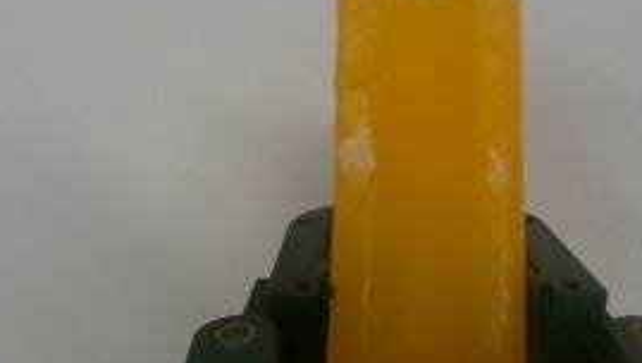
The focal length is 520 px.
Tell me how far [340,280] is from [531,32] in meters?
0.117

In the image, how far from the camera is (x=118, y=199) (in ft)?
0.538

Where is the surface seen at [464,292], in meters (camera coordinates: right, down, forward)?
(0.021, 0.016, 0.073)

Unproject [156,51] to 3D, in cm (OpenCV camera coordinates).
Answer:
(-5.2, -4.1, 17.3)

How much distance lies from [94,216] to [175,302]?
0.121 feet

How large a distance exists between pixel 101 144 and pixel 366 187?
4.66 inches

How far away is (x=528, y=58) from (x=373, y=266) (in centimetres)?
10.9

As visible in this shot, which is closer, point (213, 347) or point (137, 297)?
point (213, 347)

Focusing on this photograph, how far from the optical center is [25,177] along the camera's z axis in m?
0.169

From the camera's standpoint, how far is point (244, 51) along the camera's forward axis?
0.554ft

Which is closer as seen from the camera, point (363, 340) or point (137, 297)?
point (363, 340)

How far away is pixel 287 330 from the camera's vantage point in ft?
0.246

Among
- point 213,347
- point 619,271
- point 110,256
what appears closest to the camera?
point 213,347

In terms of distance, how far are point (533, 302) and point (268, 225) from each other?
0.312 ft

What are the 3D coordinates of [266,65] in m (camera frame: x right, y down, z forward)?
(-0.017, -0.036, 0.167)

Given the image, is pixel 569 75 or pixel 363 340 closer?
pixel 363 340

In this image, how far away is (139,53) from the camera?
0.568 ft

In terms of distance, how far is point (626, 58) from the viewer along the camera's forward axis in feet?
0.495

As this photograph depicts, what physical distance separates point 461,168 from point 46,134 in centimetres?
14.4

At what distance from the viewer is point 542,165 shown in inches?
5.83

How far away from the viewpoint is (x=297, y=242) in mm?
91

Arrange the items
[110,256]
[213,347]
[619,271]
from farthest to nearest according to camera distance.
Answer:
[110,256], [619,271], [213,347]

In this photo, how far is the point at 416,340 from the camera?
7.3 centimetres
